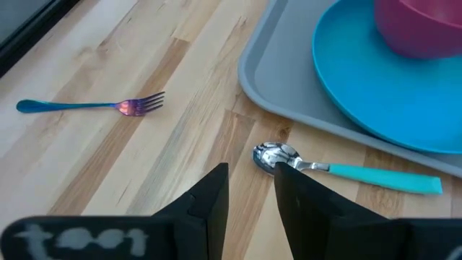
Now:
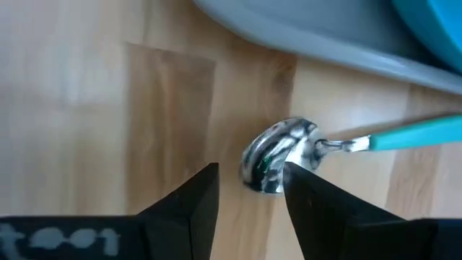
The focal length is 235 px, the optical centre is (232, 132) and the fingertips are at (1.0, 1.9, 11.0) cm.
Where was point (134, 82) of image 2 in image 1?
[223, 122]
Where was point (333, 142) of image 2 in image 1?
[306, 161]
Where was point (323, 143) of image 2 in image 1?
[301, 162]
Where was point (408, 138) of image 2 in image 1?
[354, 171]
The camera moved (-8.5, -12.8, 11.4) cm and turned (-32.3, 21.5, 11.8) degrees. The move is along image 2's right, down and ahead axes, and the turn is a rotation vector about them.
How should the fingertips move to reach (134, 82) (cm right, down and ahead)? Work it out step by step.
Match in image 1: (223, 122)
Lens distortion: small
Corrected for the turn = (223, 122) rotated by (32.3, -21.5, -11.8) degrees = (94, -27)
Disparity in y = -27 - 82 = -109 px
Pixels from centre = -27 - 132 = -159 px
Depth = (focal length * move down - pixels from centre * move ahead) / disparity = (235 * (-12.8) - (-159) * 11.4) / (-109) = (-3008 - (-1812.6)) / (-109) = -1195.4 / (-109) = 11.0 cm
Right of the camera = (x - centre x) * depth / focal length = (134 - 232) * 11.0 / 235 = -4.6 cm
Down from the camera = (y - centre y) * depth / focal length = (82 - 132) * 11.0 / 235 = -2.3 cm
From the fingertips = (right, down, depth) - fingertips = (-4.6, -2.3, 11.0) - (1.0, 1.9, 11.0) = (-5.6, -4.2, 0.0) cm
Between the fingers? no
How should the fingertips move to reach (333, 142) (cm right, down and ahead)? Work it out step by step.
Match in image 1: (306, 161)
Lens distortion: small
Corrected for the turn = (306, 161) rotated by (32.3, -21.5, -11.8) degrees = (206, 14)
Disparity in y = 14 - 142 = -128 px
Pixels from centre = 14 - 132 = -118 px
Depth = (focal length * move down - pixels from centre * move ahead) / disparity = (235 * (-12.8) - (-118) * 11.4) / (-128) = (-3008 - (-1345.2)) / (-128) = -1662.8 / (-128) = 13.0 cm
Right of the camera = (x - centre x) * depth / focal length = (333 - 232) * 13.0 / 235 = 5.6 cm
Down from the camera = (y - centre y) * depth / focal length = (142 - 132) * 13.0 / 235 = 0.6 cm
From the fingertips = (right, down, depth) - fingertips = (5.6, 0.6, 13.0) - (1.0, 1.9, 11.0) = (4.6, -1.3, 2.0) cm
Between the fingers? no
